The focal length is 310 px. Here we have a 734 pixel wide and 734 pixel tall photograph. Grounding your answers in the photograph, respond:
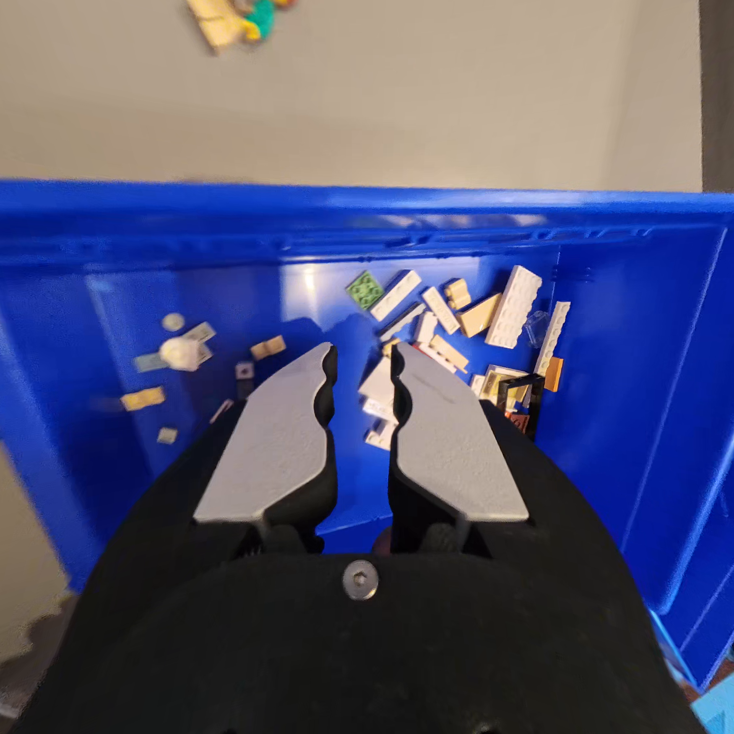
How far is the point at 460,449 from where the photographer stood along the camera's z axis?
0.08 metres

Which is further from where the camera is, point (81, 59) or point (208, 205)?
point (81, 59)

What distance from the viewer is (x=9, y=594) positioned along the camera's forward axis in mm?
177

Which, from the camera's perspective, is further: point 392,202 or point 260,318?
point 260,318

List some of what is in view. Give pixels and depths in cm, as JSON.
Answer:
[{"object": "blue bin", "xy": [119, 222], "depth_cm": 6.5}]

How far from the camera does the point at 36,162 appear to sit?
125 mm

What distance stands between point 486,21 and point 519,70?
0.03 m

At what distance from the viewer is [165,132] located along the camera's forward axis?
5.24 inches

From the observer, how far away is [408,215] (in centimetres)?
7.7

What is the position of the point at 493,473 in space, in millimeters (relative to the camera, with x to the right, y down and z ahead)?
(30, 25, 72)

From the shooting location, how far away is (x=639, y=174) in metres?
0.20

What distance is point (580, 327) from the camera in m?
0.19

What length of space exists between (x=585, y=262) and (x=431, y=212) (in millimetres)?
160

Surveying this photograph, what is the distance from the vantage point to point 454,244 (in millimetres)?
132

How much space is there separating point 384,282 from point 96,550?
0.18 m

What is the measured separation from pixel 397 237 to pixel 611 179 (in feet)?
0.61

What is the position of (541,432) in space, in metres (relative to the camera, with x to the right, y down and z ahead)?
(0.132, 0.049, 0.233)

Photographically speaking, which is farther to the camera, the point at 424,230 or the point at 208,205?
the point at 424,230
